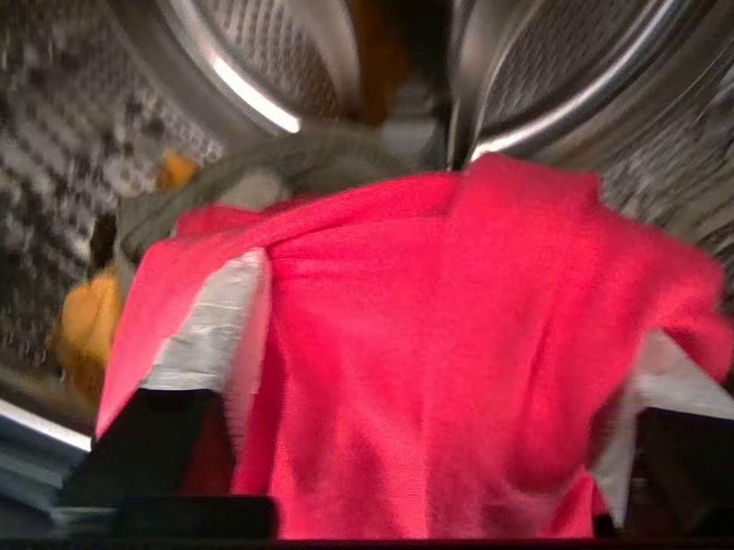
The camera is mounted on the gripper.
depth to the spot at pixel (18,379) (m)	0.210
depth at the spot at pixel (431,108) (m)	0.523
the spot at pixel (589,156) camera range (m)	0.444
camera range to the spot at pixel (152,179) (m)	0.429
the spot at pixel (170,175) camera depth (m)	0.450
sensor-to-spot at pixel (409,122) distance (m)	0.523
